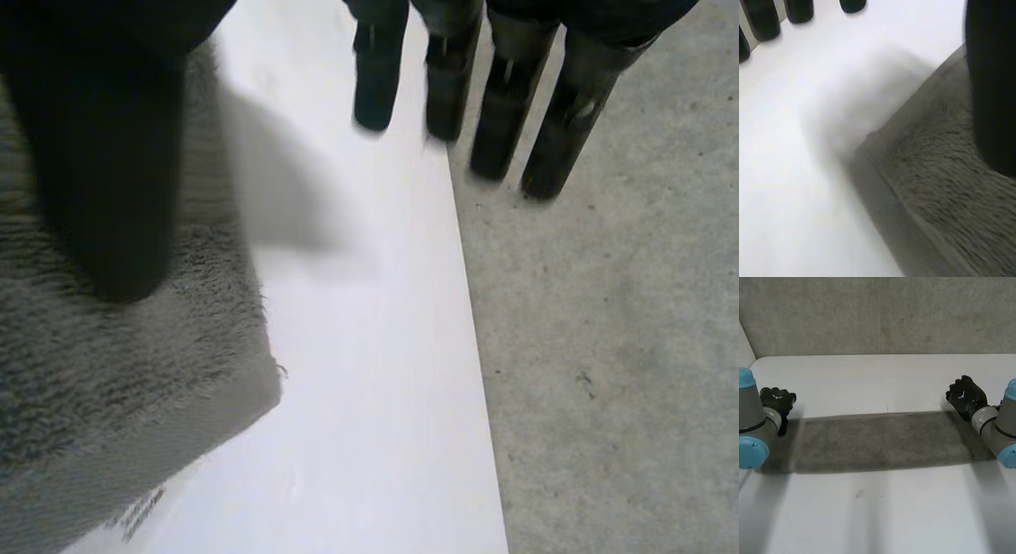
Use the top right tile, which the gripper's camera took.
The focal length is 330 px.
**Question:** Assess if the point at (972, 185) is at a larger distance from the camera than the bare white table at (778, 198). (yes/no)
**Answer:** No

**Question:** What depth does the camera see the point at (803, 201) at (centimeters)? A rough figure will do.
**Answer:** Its depth is about 21 cm.

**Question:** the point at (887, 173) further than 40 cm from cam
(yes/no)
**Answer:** No

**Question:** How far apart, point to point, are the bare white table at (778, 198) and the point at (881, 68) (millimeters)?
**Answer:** ~122 mm

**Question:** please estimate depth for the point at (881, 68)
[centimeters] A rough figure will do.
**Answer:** Looks like 25 cm.

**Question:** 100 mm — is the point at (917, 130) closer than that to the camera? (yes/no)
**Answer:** No

